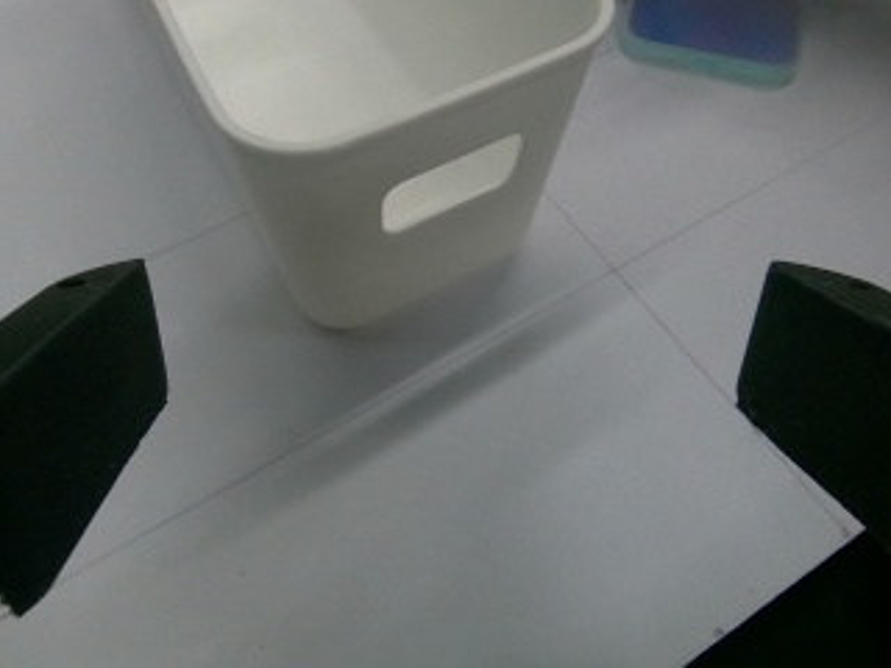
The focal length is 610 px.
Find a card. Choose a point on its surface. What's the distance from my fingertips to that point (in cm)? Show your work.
Where the fingertips would meet: at (439, 308), depth ≈ 10.8 cm
Card: at (714, 29), depth ≈ 27.3 cm
Forward = object depth - fingertip depth = 27.3 - 10.8 = 16.5 cm
Right of the fingertips ≈ 13.3 cm
Down from the fingertips ≈ -13.5 cm
Total distance = sqrt(forward^2 + right^2 + down^2) = sqrt(16.5^2 + 13.3^2 + (-13.5)^2) = 25.1 cm
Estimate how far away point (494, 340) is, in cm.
20.6
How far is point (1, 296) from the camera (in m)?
0.217
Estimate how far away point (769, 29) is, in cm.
27.3
